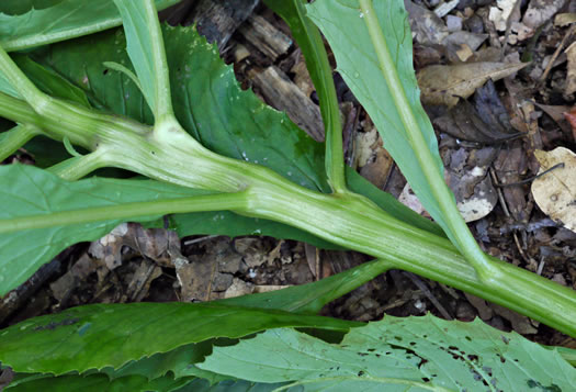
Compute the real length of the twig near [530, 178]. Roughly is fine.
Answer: 3 cm
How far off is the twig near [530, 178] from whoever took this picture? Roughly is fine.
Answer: 30 cm
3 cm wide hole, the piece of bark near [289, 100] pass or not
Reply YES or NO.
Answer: YES
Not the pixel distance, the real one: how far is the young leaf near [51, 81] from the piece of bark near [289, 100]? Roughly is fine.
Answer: 10 cm
